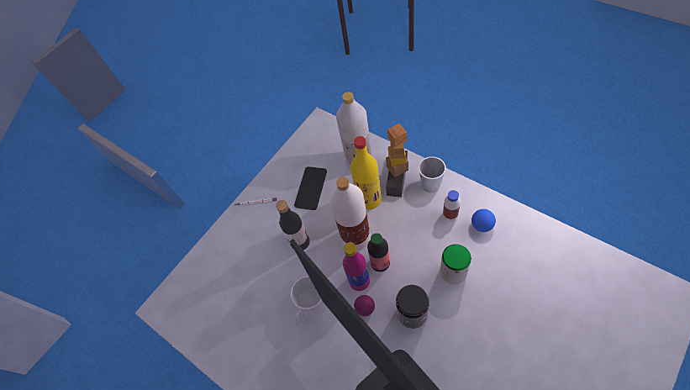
Relative to the camera, the cup seen at (431, 171) sits at a depth of one hundred forty centimetres.
The z-distance from the camera to point (305, 235) is one hundred thirty-two centimetres.
Point (467, 266) lies at roughly one hundred sixteen centimetres from the camera.
The ball seen at (483, 220) lies at roughly one hundred twenty-seven centimetres from the camera.
In camera coordinates, point (101, 270) has a depth of two hundred twenty centimetres.
Of point (243, 184) and point (481, 223), the more remote from the camera is point (243, 184).
The camera sees point (307, 203) at a depth of one hundred forty-three centimetres.
Looking through the camera, the bottle seen at (451, 206) is about one hundred twenty-seven centimetres away.
